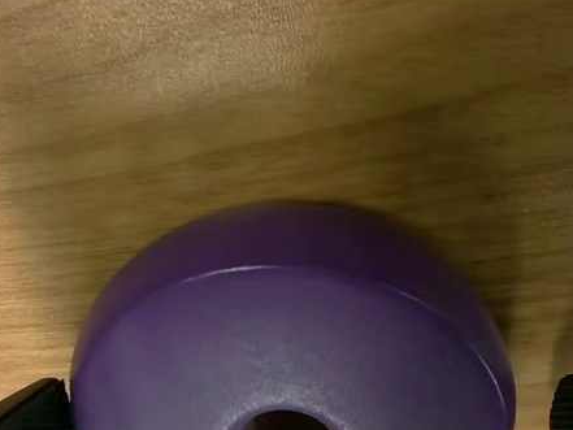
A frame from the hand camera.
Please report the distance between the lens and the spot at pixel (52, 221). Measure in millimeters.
89

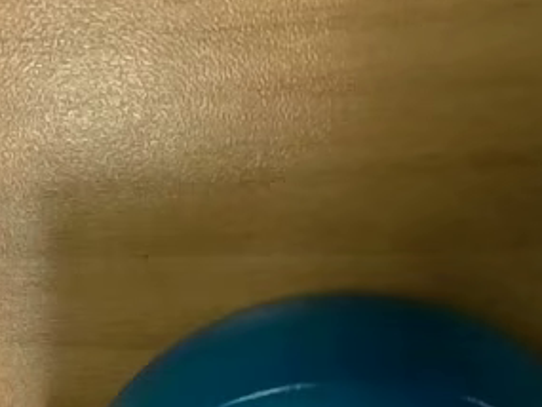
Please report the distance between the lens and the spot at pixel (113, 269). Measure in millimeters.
89

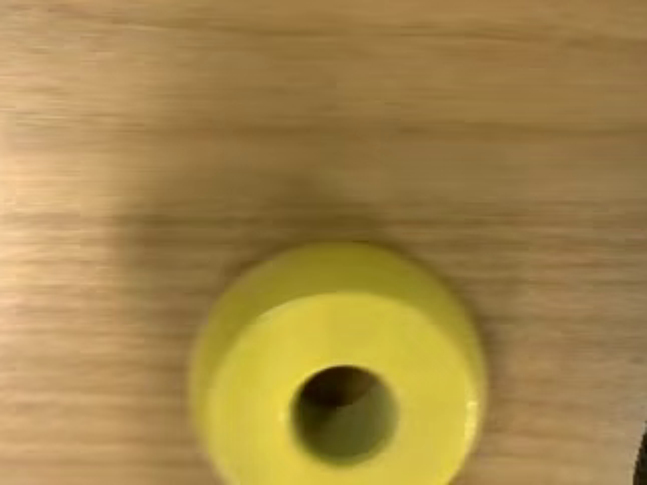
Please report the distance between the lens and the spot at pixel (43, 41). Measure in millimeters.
124

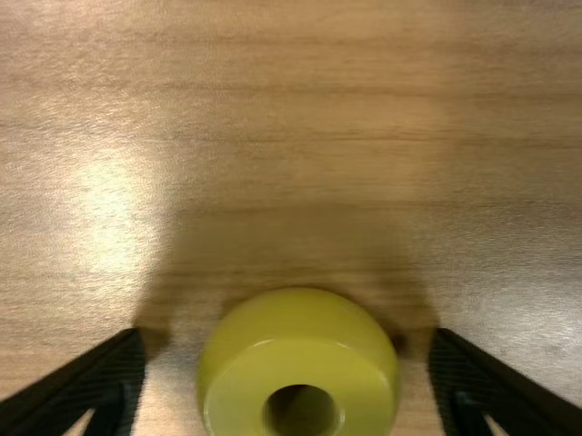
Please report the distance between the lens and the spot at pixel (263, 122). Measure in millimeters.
78

